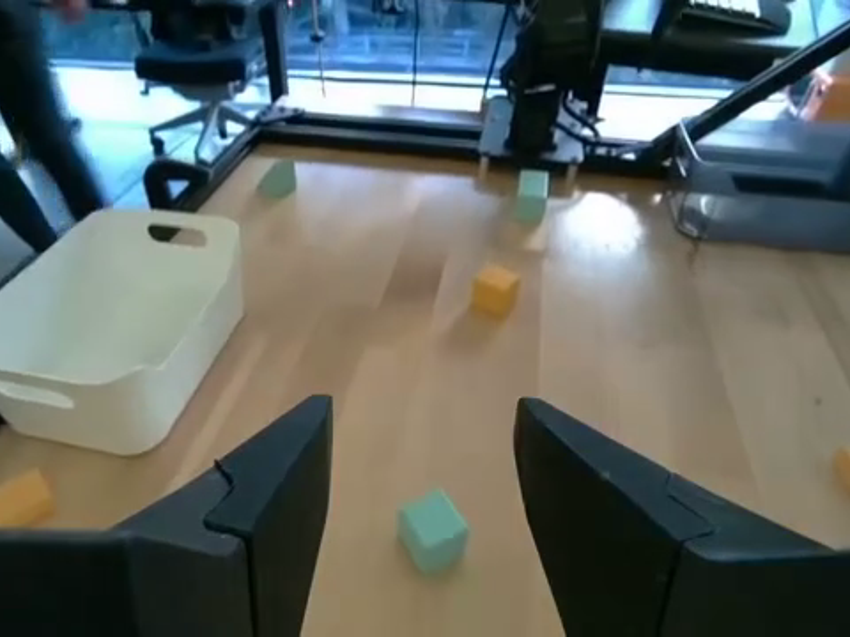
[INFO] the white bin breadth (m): 0.223
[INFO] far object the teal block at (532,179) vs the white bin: teal block
